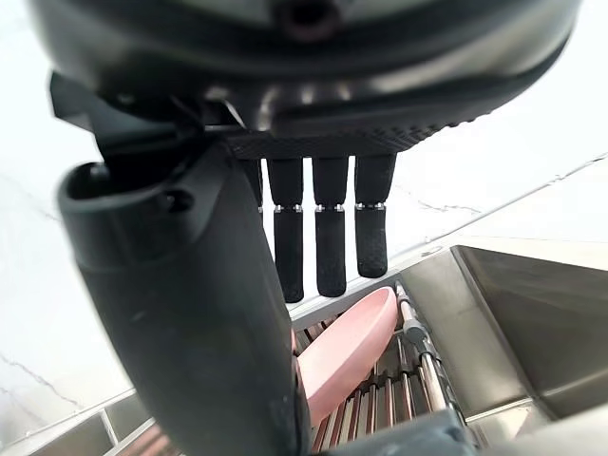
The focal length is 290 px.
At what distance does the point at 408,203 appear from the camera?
1.627 ft

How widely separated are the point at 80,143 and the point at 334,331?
684mm

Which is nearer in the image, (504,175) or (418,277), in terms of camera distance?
(418,277)

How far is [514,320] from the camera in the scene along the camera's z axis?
11.21 inches

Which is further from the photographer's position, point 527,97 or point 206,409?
point 527,97

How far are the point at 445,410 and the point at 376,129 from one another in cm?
6.5

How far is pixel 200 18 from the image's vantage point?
0.141ft

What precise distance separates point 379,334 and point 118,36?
0.24 metres

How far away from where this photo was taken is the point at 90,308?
2.140 ft

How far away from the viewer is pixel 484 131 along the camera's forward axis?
1.530 ft

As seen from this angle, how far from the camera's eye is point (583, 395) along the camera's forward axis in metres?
0.23

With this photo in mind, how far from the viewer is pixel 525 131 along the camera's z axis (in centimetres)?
45.2

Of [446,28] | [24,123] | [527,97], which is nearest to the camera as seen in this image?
[446,28]

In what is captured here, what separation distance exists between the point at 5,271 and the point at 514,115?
3.785 feet

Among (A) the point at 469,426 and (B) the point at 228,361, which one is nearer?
(B) the point at 228,361

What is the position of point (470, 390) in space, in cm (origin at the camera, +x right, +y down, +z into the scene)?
(18.1, 17.8, 31.9)

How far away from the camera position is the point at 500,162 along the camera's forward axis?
1.512 feet

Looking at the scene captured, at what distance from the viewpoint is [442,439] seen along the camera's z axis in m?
0.05

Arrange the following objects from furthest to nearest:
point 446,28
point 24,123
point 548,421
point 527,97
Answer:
point 24,123, point 527,97, point 548,421, point 446,28

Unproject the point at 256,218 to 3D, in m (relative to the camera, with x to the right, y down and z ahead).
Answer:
(-0.013, -0.003, 0.070)

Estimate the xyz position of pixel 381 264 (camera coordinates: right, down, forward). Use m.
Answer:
(0.035, 0.016, 0.139)

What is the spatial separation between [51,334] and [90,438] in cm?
30.5

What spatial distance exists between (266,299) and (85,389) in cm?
85.8
